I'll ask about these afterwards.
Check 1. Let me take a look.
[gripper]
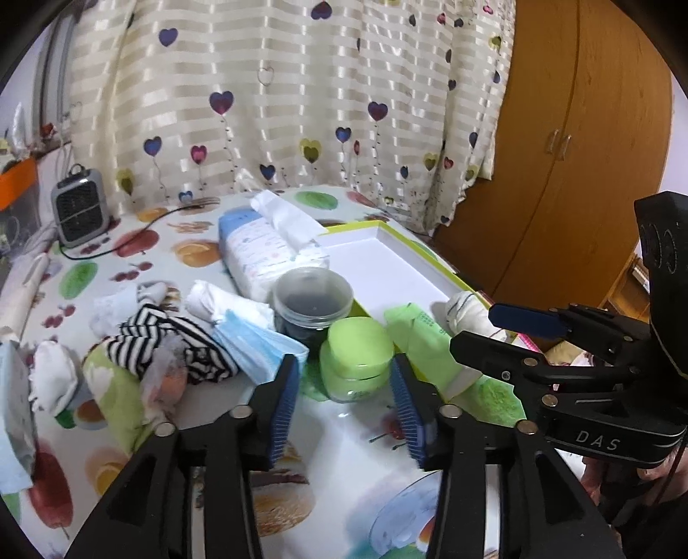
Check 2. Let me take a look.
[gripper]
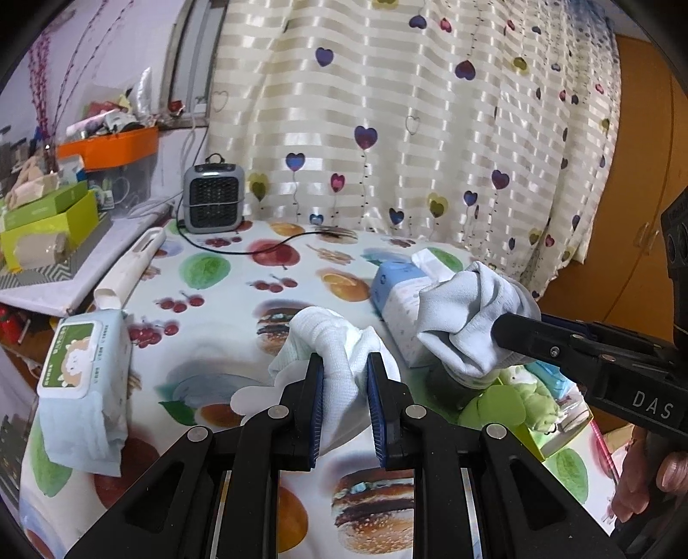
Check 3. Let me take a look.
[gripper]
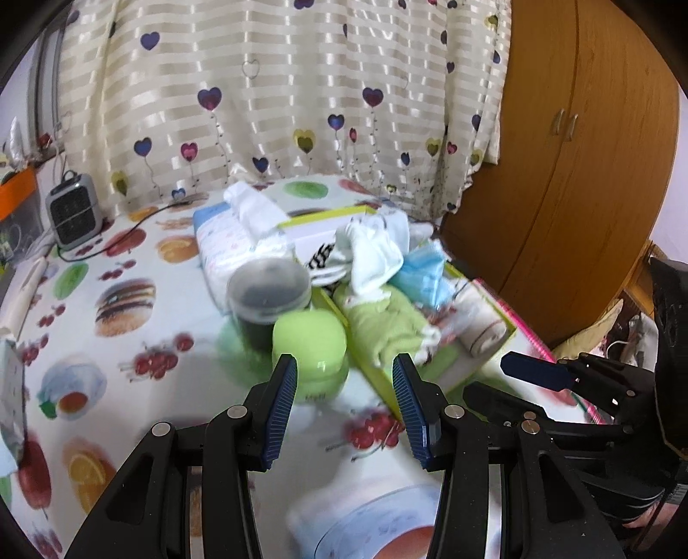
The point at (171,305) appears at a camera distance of twenty-five centimetres.
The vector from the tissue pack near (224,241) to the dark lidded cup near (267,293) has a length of eight centimetres.
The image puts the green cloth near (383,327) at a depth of eighteen centimetres.
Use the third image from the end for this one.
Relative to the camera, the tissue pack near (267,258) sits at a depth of twenty-four centimetres.
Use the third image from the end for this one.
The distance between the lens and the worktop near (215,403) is nineteen centimetres.
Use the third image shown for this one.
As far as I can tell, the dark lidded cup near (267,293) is twenty centimetres from the camera.
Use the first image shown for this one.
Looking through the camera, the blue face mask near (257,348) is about nineteen centimetres away.
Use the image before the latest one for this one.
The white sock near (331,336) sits eleven centimetres from the camera.
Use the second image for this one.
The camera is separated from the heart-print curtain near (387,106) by fifty-three centimetres.
